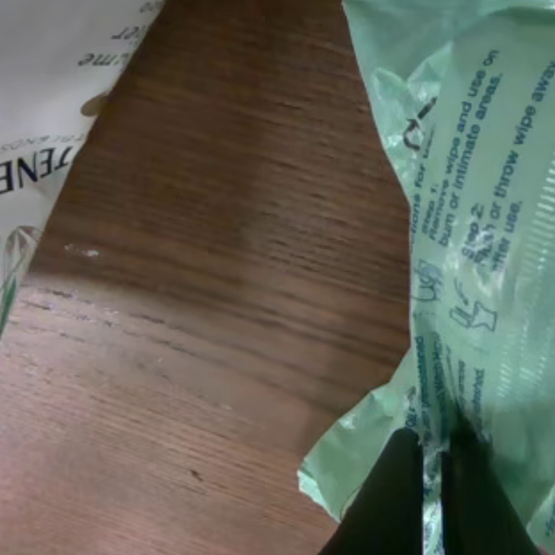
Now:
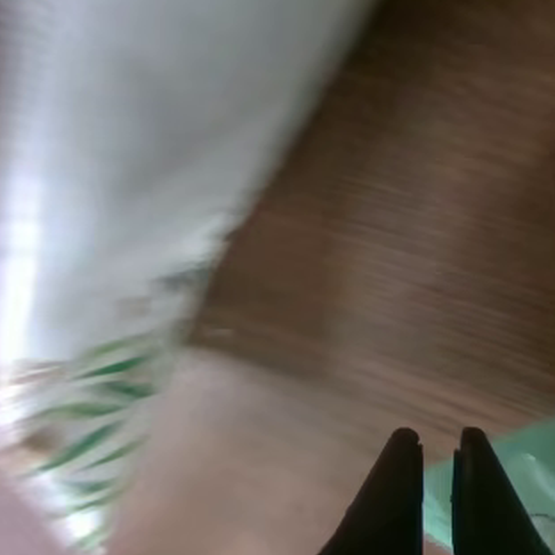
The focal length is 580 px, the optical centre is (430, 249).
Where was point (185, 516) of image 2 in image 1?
[49, 495]
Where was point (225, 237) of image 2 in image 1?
[89, 118]
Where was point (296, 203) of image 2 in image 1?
[190, 67]
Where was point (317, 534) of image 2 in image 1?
[222, 499]
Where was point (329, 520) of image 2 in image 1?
[237, 481]
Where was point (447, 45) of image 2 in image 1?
out of view
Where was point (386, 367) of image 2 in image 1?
[312, 285]
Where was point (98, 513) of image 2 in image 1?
out of view
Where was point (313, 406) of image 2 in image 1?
[216, 342]
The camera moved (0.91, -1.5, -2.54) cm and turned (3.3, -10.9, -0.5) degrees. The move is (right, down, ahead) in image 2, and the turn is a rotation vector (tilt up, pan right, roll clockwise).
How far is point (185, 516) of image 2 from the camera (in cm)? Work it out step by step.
Same point in image 1: (49, 495)
Lens distortion: too large to triangulate
Depth ≈ 20.3 cm
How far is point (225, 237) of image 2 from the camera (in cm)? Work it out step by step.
Same point in image 1: (89, 118)
Lens distortion: small
With the camera's turn undone = (89, 118) rotated by (-3.3, 10.9, 0.5) degrees = (228, 160)
Parallax in y = 160 - 237 = -77 px
Pixels from centre = 160 - 249 = -89 px
Depth = (focal length · move down - pixels from centre · move ahead) / parallax = (580 · (-1.5) - (-89) · (-2.54)) / (-77) = (-870 - 226.06) / (-77) = -1096.06 / (-77) = 14.2 cm
